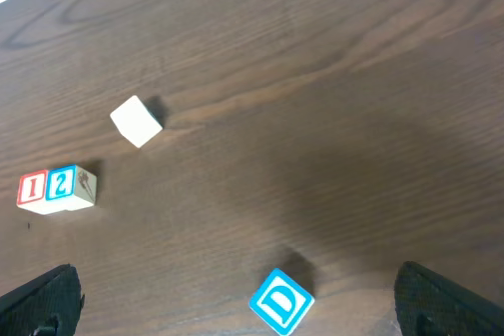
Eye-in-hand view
The gripper's remaining advance to be level with the block at [280, 302] is 7.6 cm.
Measured against the claw, the block at [280, 302] lies right.
